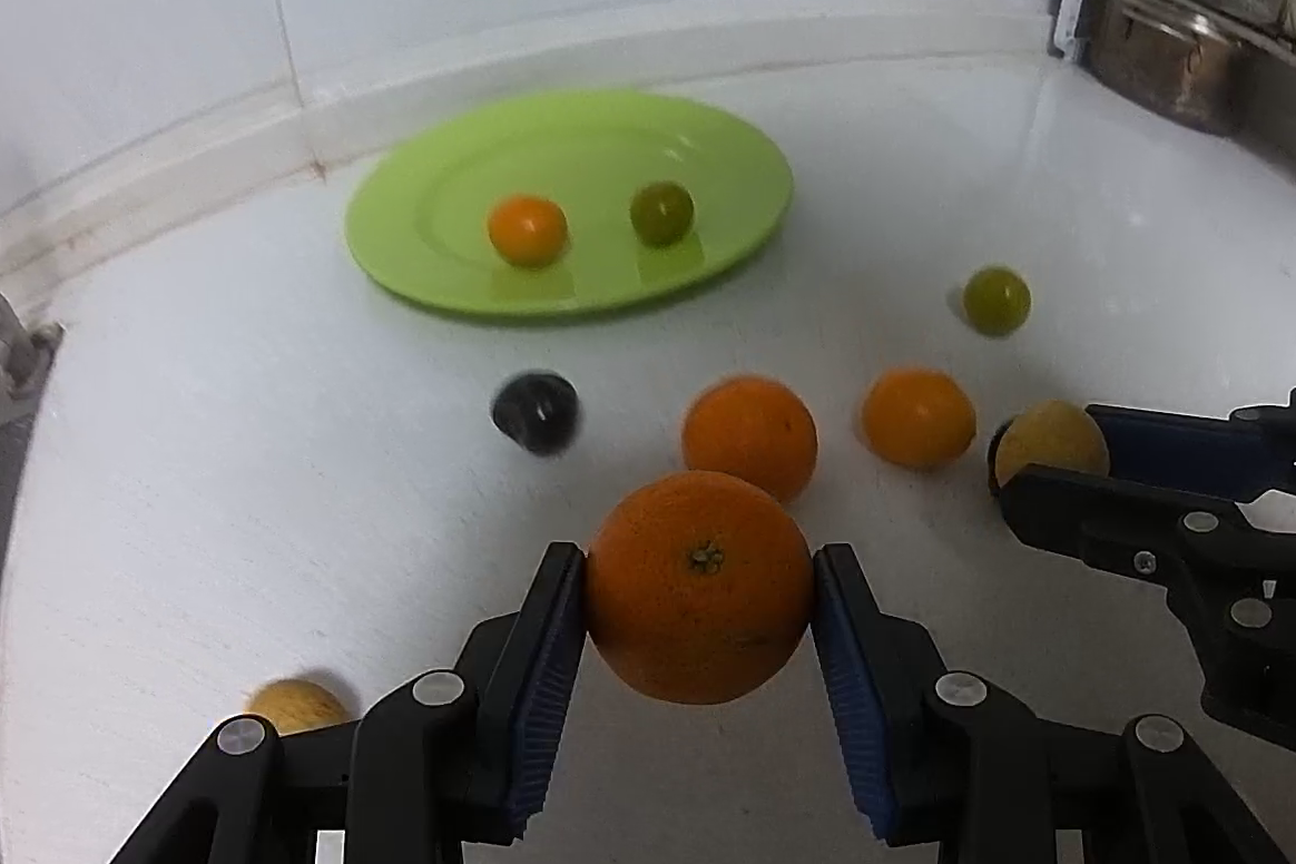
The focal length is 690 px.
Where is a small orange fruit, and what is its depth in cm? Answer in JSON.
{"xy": [696, 588], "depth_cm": 9.4}
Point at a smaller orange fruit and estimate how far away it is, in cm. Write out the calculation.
Location: (919, 422)
Opposite edges: (918, 369), (918, 469)
Size in pixels = 469 - 369 = 100 px
Physical size ≈ 3.2 cm
Distance = focal length · physical size / size in pixels = 690 · 3.2 / 100 = 22.1 cm
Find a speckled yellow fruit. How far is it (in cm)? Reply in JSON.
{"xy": [1054, 432], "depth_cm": 14.0}
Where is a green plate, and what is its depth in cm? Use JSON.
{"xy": [585, 151], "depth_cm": 36.3}
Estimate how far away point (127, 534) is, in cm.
18.4
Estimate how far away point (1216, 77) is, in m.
0.465
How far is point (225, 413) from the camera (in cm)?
22.8
